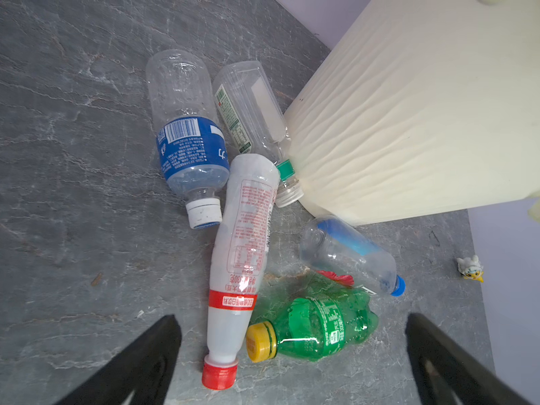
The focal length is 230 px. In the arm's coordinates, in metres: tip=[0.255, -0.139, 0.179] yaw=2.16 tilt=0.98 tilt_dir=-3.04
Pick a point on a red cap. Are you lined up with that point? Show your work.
Red cap: at (219, 377)
Spot straight below the gripper: (186, 308)
Error right in the picture ≈ 0.027 m
Error up in the picture ≈ -0.052 m
Picture right, in the arm's axes = (cos(yaw), sin(yaw)) = (cos(2.16), sin(2.16)) = (-0.556, 0.831)
Picture up, in the arm's axes = (-sin(yaw), cos(yaw)) = (-0.831, -0.556)
Move = error right × picture right + error up × picture up = 0.027 × (-0.556, 0.831) + (-0.052) × (-0.831, -0.556) = (0.028, 0.051) m
Goal = tip + move = (0.255, -0.139) + (0.028, 0.051) = (0.283, -0.088) m
Distance to move = √(0.028² + 0.051²) = 0.058 m
Lined up (within 0.02 m)? 0.058 ≥ 0.02, so no
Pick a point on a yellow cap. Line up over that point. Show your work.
Yellow cap: at (260, 336)
Spot straight below the gripper: (186, 308)
Error right in the picture ≈ 0.058 m
Error up in the picture ≈ -0.023 m
Picture right, in the arm's axes = (cos(yaw), sin(yaw)) = (cos(2.16), sin(2.16)) = (-0.556, 0.831)
Picture up, in the arm's axes = (-sin(yaw), cos(yaw)) = (-0.831, -0.556)
Move = error right × picture right + error up × picture up = 0.058 × (-0.556, 0.831) + (-0.023) × (-0.831, -0.556) = (-0.013, 0.061) m
Goal = tip + move = (0.255, -0.139) + (-0.013, 0.061) = (0.242, -0.078) m
Distance to move = √((-0.013)² + 0.061²) = 0.062 m
Lined up before the move (within 0.02 m)? 0.062 ≥ 0.02, so no
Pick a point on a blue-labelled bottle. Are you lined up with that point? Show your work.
Blue-labelled bottle: at (192, 152)
Spot straight below the gripper: (186, 308)
Error right in the picture ≈ -0.027 m, after correcting for the viewing angle (in raw pixels, the point is right of the landing spot)
Error up in the picture ≈ 0.122 m
Picture right, in the arm's axes = (cos(yaw), sin(yaw)) = (cos(2.16), sin(2.16)) = (-0.556, 0.831)
Picture up, in the arm's axes = (-sin(yaw), cos(yaw)) = (-0.831, -0.556)
Move = error right × picture right + error up × picture up = -0.027 × (-0.556, 0.831) + 0.122 × (-0.831, -0.556) = (-0.086, -0.090) m
Goal = tip + move = (0.255, -0.139) + (-0.086, -0.090) = (0.169, -0.229) m
Distance to move = √((-0.086)² + (-0.090)²) = 0.124 m
Lined up (within 0.02 m)? 0.124 ≥ 0.02, so no
